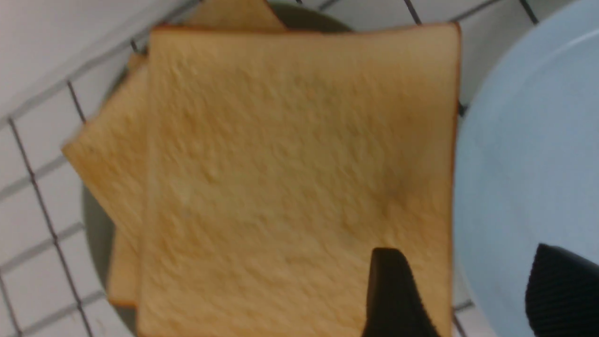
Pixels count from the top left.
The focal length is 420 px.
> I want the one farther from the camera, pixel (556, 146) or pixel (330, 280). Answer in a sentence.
Pixel (556, 146) is the farther one.
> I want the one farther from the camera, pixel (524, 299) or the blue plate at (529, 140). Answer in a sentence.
The blue plate at (529, 140) is the farther one.
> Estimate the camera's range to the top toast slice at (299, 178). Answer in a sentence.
Its depth is about 17.4 cm.
